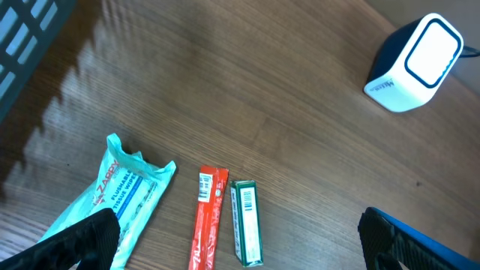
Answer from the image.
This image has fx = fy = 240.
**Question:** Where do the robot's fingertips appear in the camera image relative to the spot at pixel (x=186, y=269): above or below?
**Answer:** above

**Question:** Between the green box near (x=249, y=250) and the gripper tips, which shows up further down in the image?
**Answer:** the green box near (x=249, y=250)

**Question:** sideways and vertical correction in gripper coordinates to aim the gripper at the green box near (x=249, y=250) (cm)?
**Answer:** 1.0 cm right / 16.4 cm down

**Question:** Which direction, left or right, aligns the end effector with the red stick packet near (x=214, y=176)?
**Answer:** left

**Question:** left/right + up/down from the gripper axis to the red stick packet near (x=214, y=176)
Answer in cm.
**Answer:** 3.2 cm left / 10.3 cm down

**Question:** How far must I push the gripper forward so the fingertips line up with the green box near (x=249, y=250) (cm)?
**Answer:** 11.8 cm

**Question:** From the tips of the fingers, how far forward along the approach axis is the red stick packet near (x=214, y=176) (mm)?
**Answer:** 173 mm

